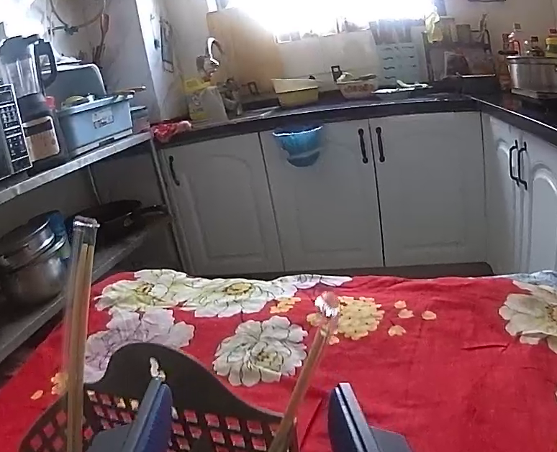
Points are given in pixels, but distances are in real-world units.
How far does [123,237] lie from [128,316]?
1.043 meters

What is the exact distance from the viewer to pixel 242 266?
6.167ft

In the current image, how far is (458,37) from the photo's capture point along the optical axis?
175.6 centimetres

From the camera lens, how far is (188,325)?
54.4cm

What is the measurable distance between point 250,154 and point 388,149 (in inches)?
20.26

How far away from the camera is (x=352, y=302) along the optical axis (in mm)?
530

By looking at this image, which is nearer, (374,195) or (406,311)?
(406,311)

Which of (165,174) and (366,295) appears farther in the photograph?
(165,174)

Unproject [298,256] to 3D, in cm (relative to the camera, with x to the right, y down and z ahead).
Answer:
(8.1, 12.2, 179.8)

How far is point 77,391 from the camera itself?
0.279 meters

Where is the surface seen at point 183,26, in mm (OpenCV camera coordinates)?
(-471, -1046, 2091)

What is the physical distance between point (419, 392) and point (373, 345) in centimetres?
8.7

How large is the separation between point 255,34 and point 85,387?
207.2cm

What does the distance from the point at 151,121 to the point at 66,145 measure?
25.12 inches

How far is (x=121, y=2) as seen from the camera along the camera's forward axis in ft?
5.932

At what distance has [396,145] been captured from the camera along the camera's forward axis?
5.050ft

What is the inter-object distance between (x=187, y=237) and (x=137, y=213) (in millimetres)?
348

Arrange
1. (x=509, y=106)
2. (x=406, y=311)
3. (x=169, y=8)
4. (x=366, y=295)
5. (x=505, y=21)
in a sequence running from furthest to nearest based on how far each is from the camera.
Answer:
1. (x=169, y=8)
2. (x=505, y=21)
3. (x=509, y=106)
4. (x=366, y=295)
5. (x=406, y=311)

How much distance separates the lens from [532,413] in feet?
1.026

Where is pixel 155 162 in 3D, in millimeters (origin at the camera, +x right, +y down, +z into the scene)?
(-491, -263, 1724)

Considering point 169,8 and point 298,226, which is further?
point 169,8

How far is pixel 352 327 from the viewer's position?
483 mm

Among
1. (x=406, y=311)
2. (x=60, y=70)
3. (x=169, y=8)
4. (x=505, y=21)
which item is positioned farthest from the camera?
(x=169, y=8)
